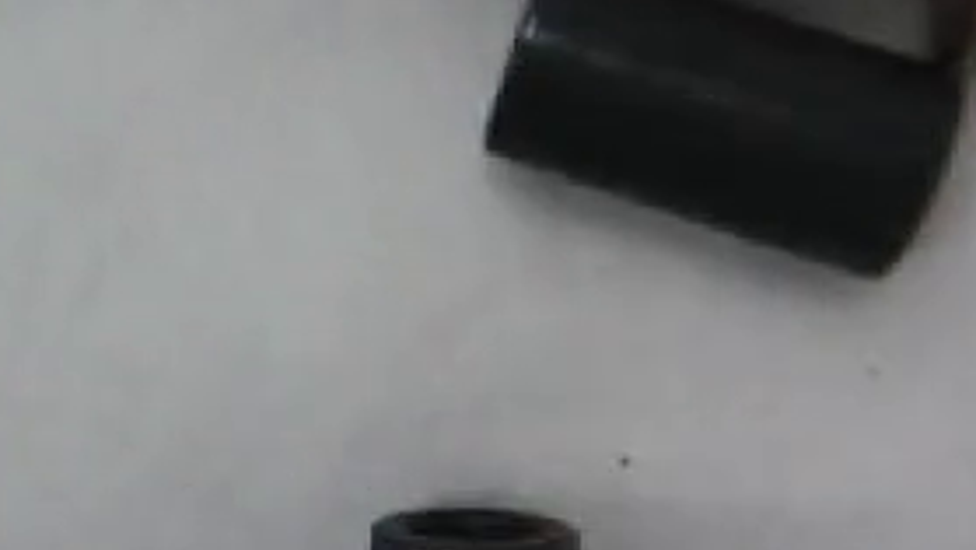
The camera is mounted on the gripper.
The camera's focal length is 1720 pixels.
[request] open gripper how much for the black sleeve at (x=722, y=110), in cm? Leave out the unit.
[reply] 1.6
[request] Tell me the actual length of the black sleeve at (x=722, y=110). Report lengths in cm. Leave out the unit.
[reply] 3.4
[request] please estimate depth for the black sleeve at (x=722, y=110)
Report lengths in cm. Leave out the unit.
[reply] 13.4
